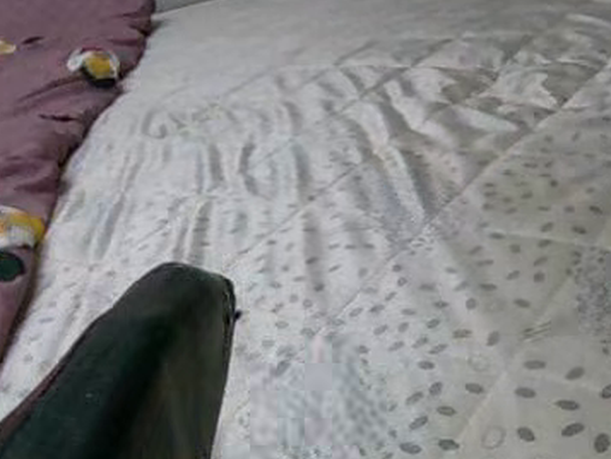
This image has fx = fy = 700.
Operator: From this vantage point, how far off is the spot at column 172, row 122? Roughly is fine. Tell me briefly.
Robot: The spot at column 172, row 122 lies at roughly 0.72 m from the camera.
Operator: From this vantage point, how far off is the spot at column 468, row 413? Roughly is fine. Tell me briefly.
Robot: The spot at column 468, row 413 lies at roughly 0.27 m from the camera.
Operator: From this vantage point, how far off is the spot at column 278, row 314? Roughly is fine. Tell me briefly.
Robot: The spot at column 278, row 314 lies at roughly 0.37 m from the camera.
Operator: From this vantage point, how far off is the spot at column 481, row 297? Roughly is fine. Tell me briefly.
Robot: The spot at column 481, row 297 lies at roughly 0.33 m from the camera.
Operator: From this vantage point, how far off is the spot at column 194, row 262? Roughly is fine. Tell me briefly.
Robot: The spot at column 194, row 262 lies at roughly 0.44 m from the camera.
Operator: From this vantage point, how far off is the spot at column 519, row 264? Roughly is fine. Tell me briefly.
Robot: The spot at column 519, row 264 lies at roughly 0.35 m from the camera.
